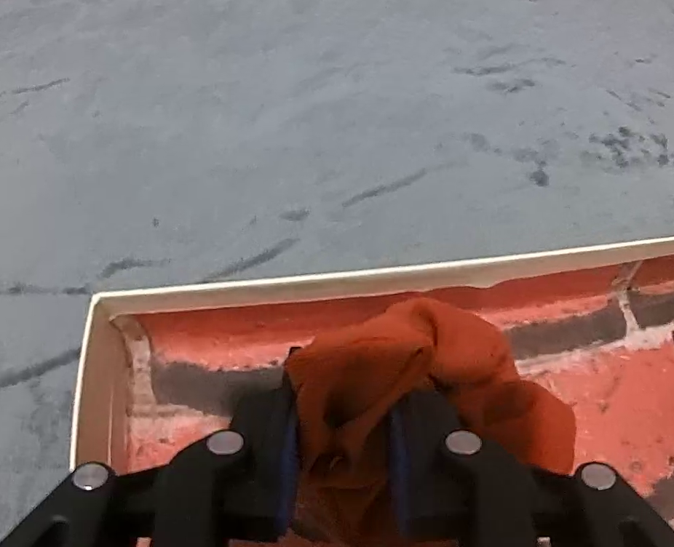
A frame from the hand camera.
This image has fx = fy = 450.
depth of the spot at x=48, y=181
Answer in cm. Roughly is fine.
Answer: Approx. 20 centimetres.
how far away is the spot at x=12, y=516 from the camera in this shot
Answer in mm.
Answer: Approx. 115 millimetres.
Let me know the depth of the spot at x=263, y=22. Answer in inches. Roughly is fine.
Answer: Approx. 11 inches.
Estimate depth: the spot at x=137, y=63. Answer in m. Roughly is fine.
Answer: Approx. 0.26 metres.
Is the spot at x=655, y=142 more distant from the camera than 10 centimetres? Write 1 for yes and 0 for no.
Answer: 1
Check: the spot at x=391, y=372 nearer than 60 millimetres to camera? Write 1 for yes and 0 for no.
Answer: 0
